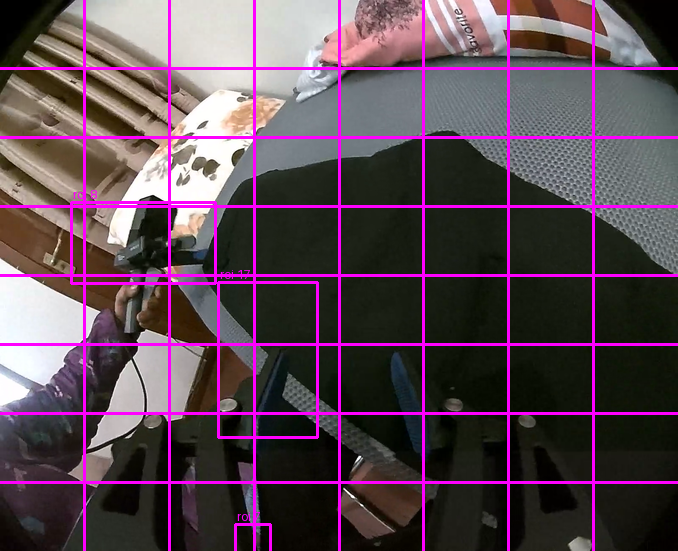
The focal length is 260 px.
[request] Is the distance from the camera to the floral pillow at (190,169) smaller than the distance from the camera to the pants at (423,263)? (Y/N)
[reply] N
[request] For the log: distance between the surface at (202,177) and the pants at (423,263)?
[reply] 63 centimetres
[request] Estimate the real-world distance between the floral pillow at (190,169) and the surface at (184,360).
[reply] 102 centimetres
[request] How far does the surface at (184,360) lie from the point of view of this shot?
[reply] 117 centimetres
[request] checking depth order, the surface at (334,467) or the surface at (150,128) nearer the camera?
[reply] The surface at (334,467)
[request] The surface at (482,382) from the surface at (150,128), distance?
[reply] 117 centimetres
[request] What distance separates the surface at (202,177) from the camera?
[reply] 57 centimetres
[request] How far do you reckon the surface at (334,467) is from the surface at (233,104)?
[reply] 92 centimetres
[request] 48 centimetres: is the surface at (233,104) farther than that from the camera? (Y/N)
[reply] Y
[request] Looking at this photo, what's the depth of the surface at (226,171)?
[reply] 57 centimetres
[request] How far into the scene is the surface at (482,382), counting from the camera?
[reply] 13 centimetres
